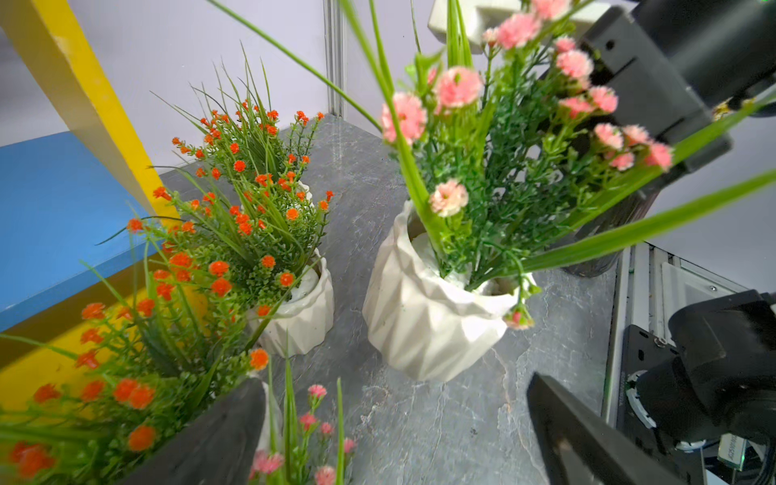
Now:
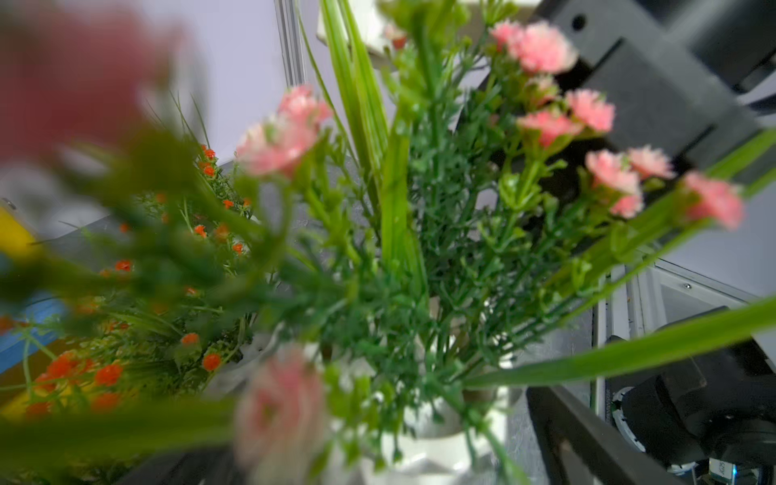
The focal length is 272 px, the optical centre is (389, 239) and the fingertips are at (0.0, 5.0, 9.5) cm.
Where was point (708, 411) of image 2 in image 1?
[721, 380]
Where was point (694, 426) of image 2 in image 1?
[706, 394]
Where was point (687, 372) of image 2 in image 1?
[705, 348]
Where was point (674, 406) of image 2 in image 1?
[688, 376]
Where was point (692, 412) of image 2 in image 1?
[706, 380]
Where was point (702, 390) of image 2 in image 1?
[719, 360]
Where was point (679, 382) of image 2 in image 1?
[696, 352]
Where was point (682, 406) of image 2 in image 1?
[696, 374]
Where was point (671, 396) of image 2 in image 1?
[686, 368]
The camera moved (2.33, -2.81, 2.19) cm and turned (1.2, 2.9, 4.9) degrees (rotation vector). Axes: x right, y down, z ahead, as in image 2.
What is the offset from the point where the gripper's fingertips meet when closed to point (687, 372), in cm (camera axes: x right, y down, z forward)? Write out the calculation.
Same point in image 1: (705, 348)
Lens distortion: small
Corrected for the turn = (705, 348) rotated by (-1.2, -2.9, -4.9) degrees = (684, 323)
Parallax in y = 323 - 372 = -49 px
Pixels from centre = 323 - 239 = 84 px
Depth = (focal length · move down - pixels from centre · move ahead) / parallax = (272 · (-2.81) - 84 · 2.19) / (-49) = (-764.32 - 183.96) / (-49) = -948.28 / (-49) = 19.4 cm
Right of the camera ≈ 21.3 cm
Down from the camera ≈ 8.9 cm
From the fingertips = (right, down, depth) - fingertips = (21.3, 8.9, 19.4) - (0.0, 5.0, 9.5) = (21.3, 3.9, 9.9) cm
Between the fingers? no
